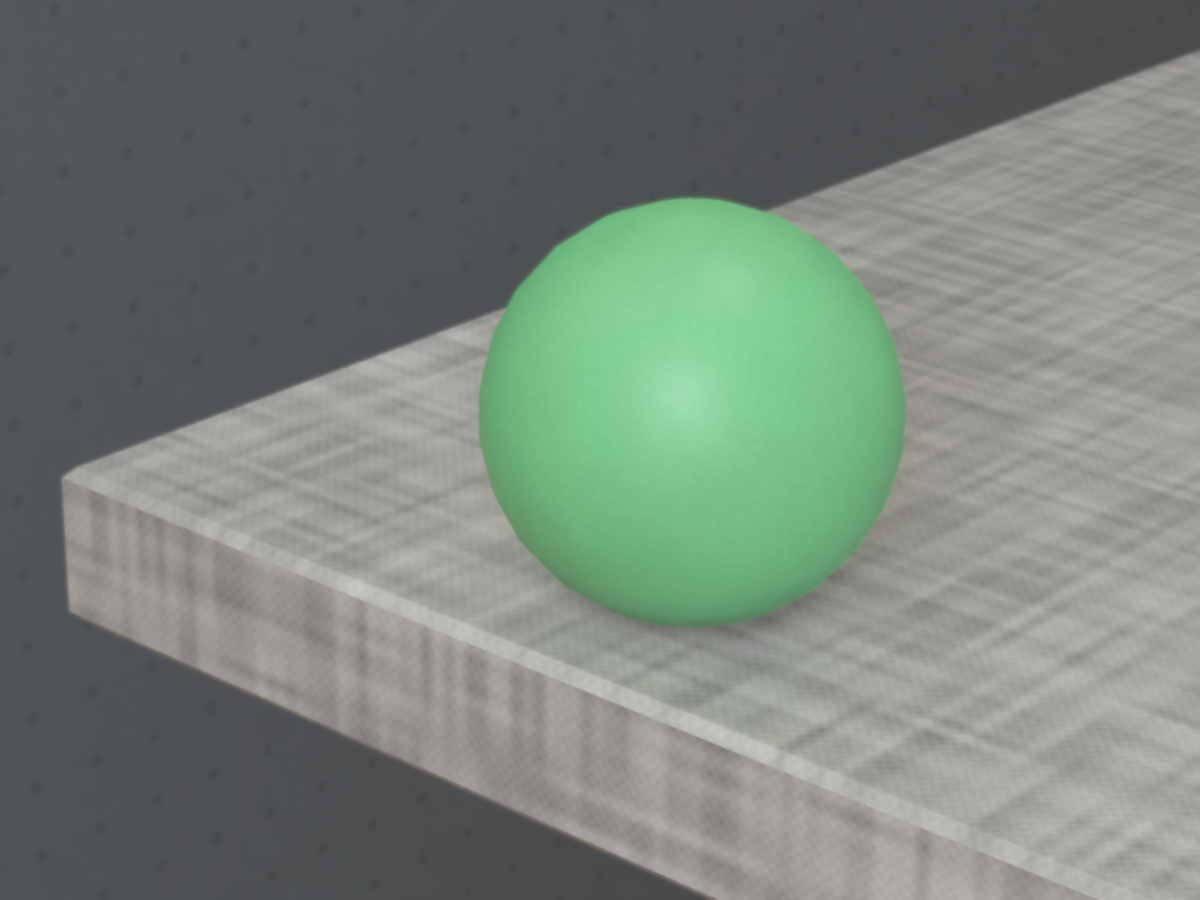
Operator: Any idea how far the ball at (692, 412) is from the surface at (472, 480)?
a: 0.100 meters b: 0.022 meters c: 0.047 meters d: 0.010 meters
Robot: a
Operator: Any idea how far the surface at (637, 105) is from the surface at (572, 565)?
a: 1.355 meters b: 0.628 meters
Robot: b
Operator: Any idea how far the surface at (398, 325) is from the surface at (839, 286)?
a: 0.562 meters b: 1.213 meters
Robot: a
